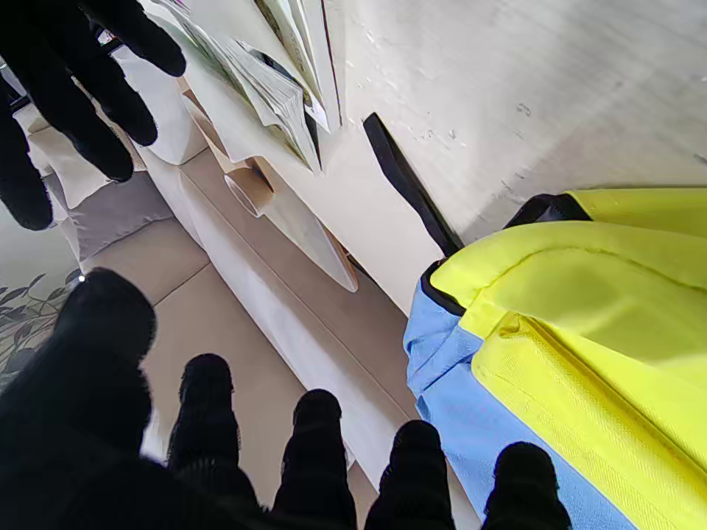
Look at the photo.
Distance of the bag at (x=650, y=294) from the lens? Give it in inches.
Its depth is about 3.9 in.
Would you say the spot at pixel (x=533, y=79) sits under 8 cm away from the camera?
No.
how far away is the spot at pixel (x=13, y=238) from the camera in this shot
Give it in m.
0.710 m or so.
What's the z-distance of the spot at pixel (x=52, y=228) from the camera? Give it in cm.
It's roughly 72.7 cm from the lens.
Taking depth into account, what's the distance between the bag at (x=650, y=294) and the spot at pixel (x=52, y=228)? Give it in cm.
The distance is about 90.1 cm.
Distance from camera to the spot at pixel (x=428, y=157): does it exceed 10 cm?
Yes.
